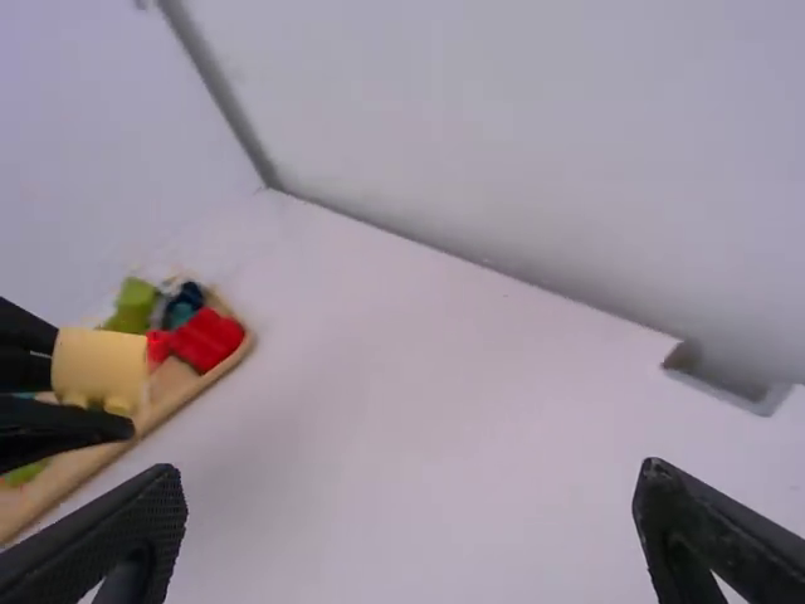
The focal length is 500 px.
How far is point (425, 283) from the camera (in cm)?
49.0
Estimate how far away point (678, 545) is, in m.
0.080
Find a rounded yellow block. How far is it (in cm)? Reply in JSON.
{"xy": [98, 365], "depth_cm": 20.8}
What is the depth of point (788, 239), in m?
0.261
